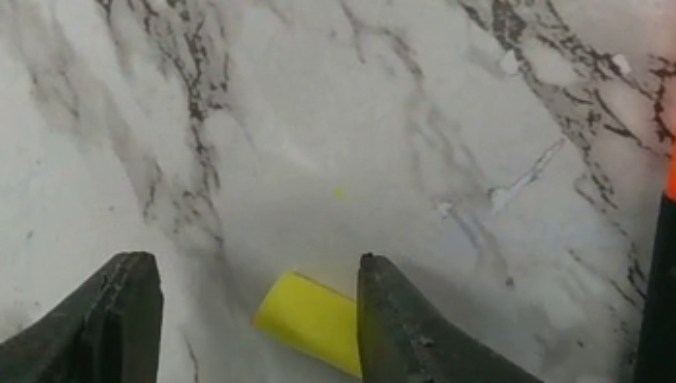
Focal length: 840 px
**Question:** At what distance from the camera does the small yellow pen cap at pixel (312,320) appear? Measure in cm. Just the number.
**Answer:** 15.8

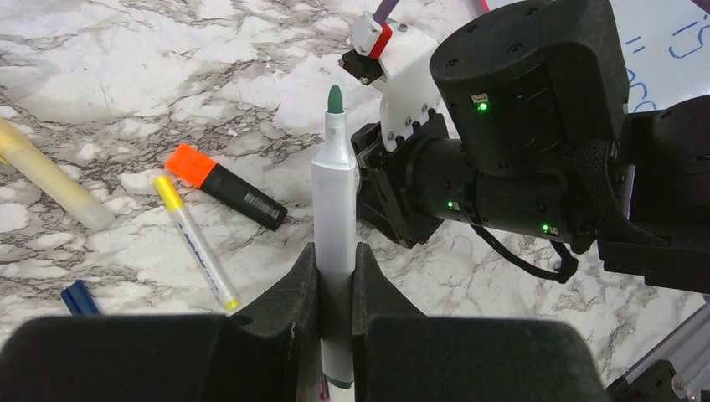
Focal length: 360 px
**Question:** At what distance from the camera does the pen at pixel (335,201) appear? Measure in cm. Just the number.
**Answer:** 10.2

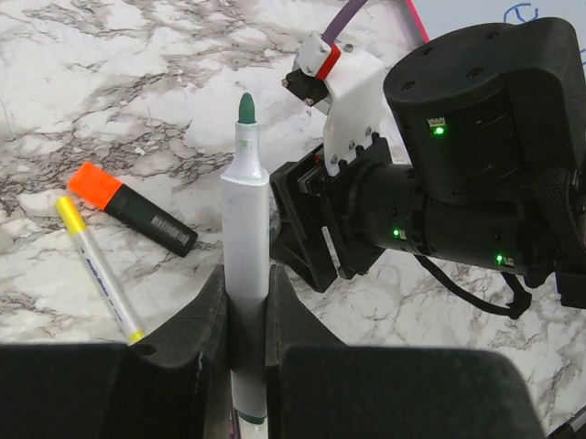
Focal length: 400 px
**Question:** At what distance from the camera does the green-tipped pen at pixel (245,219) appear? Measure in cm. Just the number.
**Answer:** 10.0

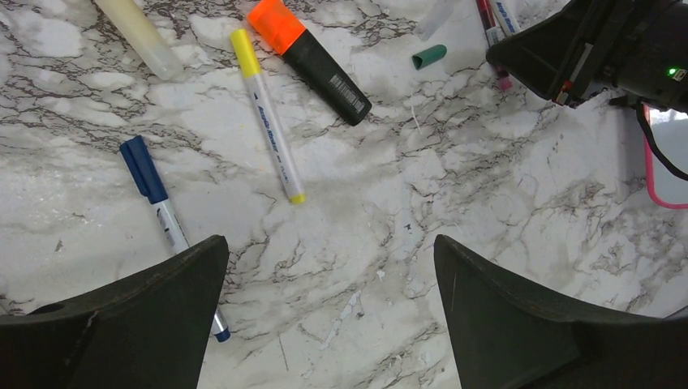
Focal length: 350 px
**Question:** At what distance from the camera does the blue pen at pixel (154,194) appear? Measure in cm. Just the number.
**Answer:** 21.1

